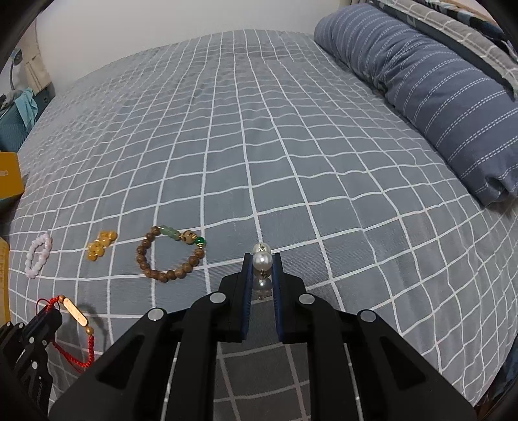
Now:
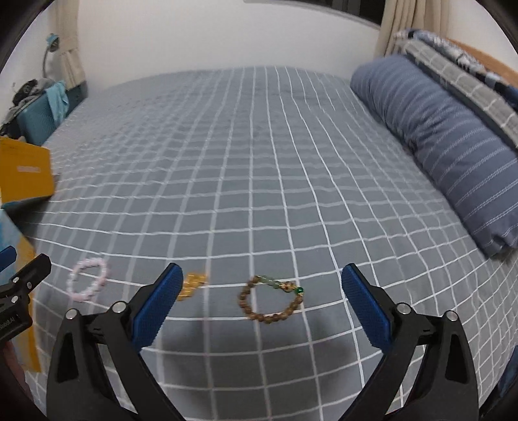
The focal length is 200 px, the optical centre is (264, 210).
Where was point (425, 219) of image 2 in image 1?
[395, 156]
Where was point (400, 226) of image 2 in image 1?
[359, 162]
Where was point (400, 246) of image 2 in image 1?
[356, 184]
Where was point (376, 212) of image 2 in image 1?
[324, 148]
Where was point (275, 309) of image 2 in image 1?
[172, 264]
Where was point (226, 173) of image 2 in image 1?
[157, 132]
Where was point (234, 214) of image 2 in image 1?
[152, 168]
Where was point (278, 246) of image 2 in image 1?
[187, 193]
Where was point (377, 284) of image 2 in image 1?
[316, 232]
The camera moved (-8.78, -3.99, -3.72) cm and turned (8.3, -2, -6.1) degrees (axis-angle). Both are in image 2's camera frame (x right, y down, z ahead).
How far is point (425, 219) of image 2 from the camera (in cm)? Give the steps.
Same point in image 1: (395, 156)
Lens distortion: too large to triangulate
Depth by eye ≈ 27.2 cm
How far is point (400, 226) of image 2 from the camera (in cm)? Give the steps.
Same point in image 1: (359, 162)
Lens distortion: too large to triangulate
Depth by eye ≈ 26.4 cm
